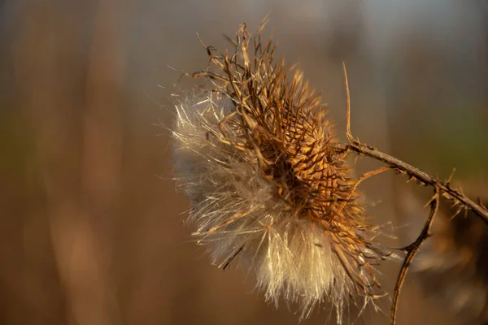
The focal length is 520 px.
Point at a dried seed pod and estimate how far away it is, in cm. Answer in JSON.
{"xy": [273, 181], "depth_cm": 8.6}
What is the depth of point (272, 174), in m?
0.087
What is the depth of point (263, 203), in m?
0.087
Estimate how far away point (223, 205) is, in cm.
9.0
